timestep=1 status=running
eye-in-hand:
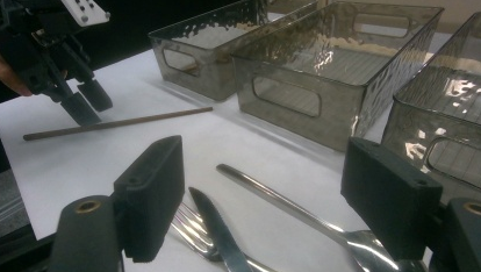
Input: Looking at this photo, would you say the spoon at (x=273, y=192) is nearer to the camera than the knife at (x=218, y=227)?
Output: no
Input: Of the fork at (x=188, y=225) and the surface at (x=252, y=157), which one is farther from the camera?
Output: The surface at (x=252, y=157) is the farther one.
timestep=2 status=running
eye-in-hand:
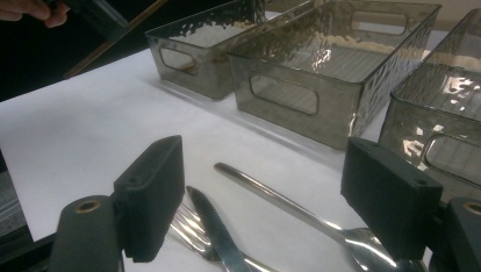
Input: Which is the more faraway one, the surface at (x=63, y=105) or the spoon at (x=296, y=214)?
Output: The surface at (x=63, y=105) is further away.
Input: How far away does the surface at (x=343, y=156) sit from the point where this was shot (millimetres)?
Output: Depth: 249 millimeters.
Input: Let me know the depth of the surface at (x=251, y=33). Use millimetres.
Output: It's about 345 millimeters away.
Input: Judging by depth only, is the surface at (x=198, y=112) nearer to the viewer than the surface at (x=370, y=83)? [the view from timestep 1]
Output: no
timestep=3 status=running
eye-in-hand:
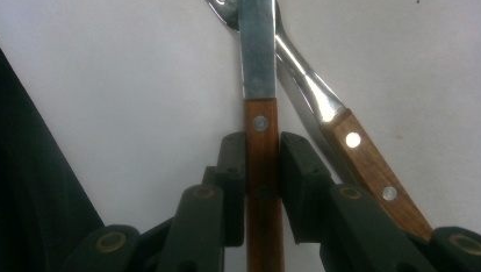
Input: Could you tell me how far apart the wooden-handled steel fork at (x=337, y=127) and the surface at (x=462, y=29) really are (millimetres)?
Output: I get 74 millimeters.
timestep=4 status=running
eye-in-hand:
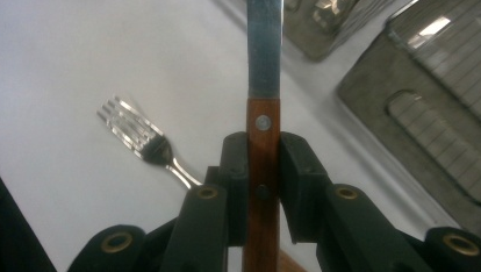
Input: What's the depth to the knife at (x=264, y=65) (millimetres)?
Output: Around 86 millimeters.
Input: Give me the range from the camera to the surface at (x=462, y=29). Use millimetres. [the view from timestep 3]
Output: The surface at (x=462, y=29) sits about 111 millimeters away.
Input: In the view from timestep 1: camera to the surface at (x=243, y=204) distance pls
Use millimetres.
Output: 220 millimeters or so.
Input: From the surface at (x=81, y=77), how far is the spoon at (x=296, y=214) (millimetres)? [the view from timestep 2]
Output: Looks like 473 millimeters.
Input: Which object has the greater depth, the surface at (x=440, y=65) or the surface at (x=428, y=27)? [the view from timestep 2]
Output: The surface at (x=428, y=27) is the farther one.
